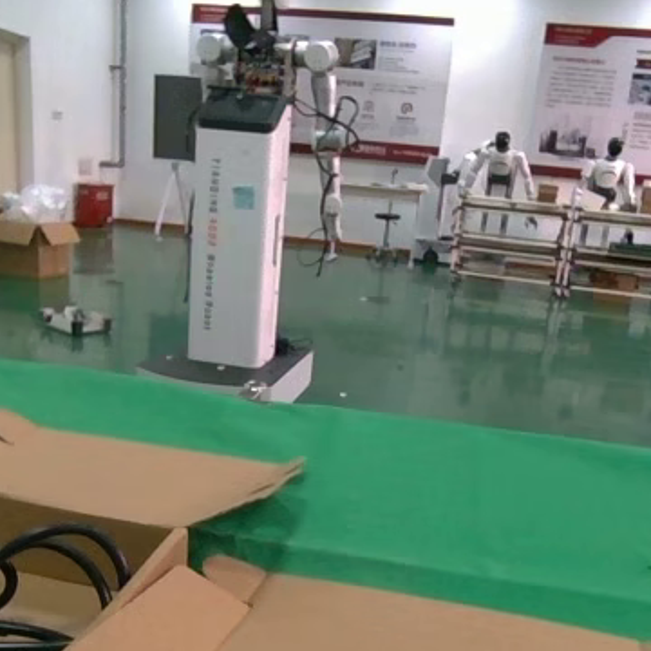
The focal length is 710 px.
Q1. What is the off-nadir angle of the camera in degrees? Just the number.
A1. 77

